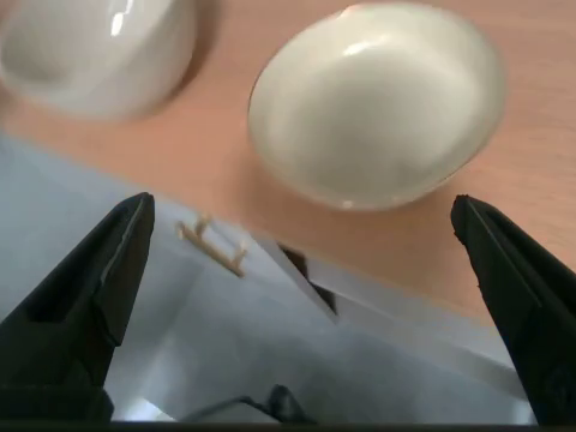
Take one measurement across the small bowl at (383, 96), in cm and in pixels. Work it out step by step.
Real span ≈ 13.6 cm
Edges: (284, 183), (469, 22)
Span in the image = √((469 − 284)² + (183 − 22)²) = 245 px
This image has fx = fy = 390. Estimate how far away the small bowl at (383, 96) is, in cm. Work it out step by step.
Distance from the camera = focal length × real span ÷ span in the image = 390 × 13.6 ÷ 245 = 21.6 cm
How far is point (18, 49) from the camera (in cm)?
27.8
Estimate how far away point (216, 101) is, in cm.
27.1
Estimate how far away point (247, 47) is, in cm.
28.9
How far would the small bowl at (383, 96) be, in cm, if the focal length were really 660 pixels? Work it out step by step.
Distance from the camera = focal length × real span ÷ span in the image = 660 × 13.6 ÷ 245 = 36.6 cm
